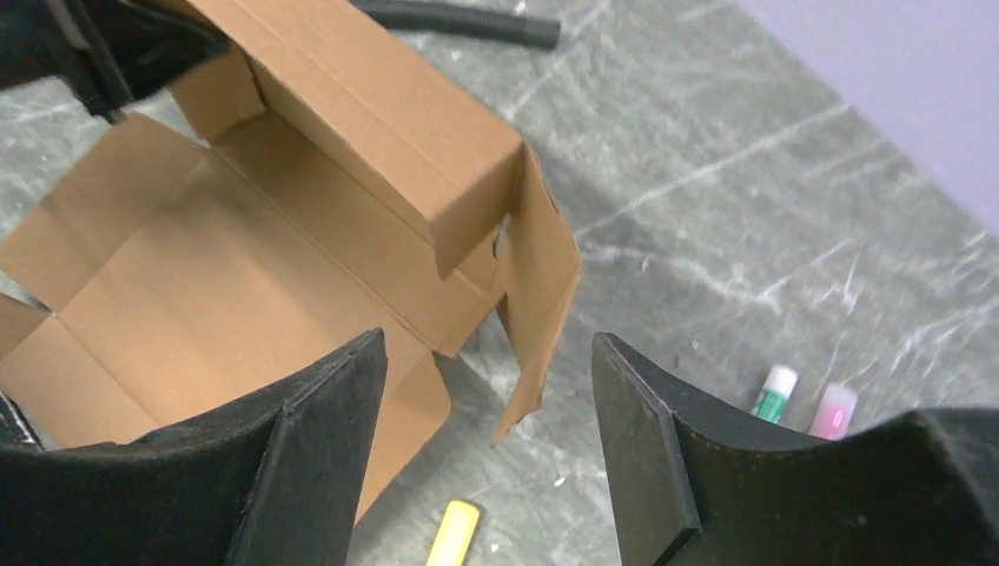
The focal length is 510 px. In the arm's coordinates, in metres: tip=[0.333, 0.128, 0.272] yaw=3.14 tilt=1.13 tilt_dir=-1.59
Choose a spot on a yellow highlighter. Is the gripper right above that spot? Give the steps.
Yellow highlighter: pixel (452, 541)
Going straight down, the gripper lands at: (493, 391)
Offset right in the picture ≈ -0.028 m
Offset up in the picture ≈ -0.106 m
Picture right, in the arm's axes = (cos(yaw), sin(yaw)) = (cos(3.14), sin(3.14)) = (-1.000, 0.002)
Picture up, in the arm's axes = (-sin(yaw), cos(yaw)) = (-0.002, -1.000)
Move = offset right × picture right + offset up × picture up = -0.028 × (-1.000, 0.002) + (-0.106) × (-0.002, -1.000) = (0.028, 0.106) m
Goal = tip + move = (0.333, 0.128) + (0.028, 0.106) = (0.361, 0.234) m
Length of the move = √(0.028² + 0.106²) = 0.110 m
Lined up (within 0.02 m)? 0.110 ≥ 0.02, so no
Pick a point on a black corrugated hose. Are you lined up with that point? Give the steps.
Black corrugated hose: pixel (480, 22)
Going straight down, the gripper lands at: (493, 391)
Offset right in the picture ≈ -0.015 m
Offset up in the picture ≈ 0.324 m
Picture right, in the arm's axes = (cos(yaw), sin(yaw)) = (cos(3.14), sin(3.14)) = (-1.000, 0.002)
Picture up, in the arm's axes = (-sin(yaw), cos(yaw)) = (-0.002, -1.000)
Move = offset right × picture right + offset up × picture up = -0.015 × (-1.000, 0.002) + 0.324 × (-0.002, -1.000) = (0.014, -0.324) m
Goal = tip + move = (0.333, 0.128) + (0.014, -0.324) = (0.347, -0.196) m
Length of the move = √(0.014² + (-0.324)²) = 0.324 m
Lined up (within 0.02 m)? 0.324 ≥ 0.02, so no
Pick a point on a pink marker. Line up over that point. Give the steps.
Pink marker: pixel (838, 406)
Going straight down, the gripper lands at: (493, 391)
Offset right in the picture ≈ 0.272 m
Offset up in the picture ≈ -0.012 m
Picture right, in the arm's axes = (cos(yaw), sin(yaw)) = (cos(3.14), sin(3.14)) = (-1.000, 0.002)
Picture up, in the arm's axes = (-sin(yaw), cos(yaw)) = (-0.002, -1.000)
Move = offset right × picture right + offset up × picture up = 0.272 × (-1.000, 0.002) + (-0.012) × (-0.002, -1.000) = (-0.272, 0.013) m
Goal = tip + move = (0.333, 0.128) + (-0.272, 0.013) = (0.061, 0.141) m
Length of the move = √((-0.272)² + 0.013²) = 0.272 m
Lined up already (within 0.02 m)? 0.272 ≥ 0.02, so no
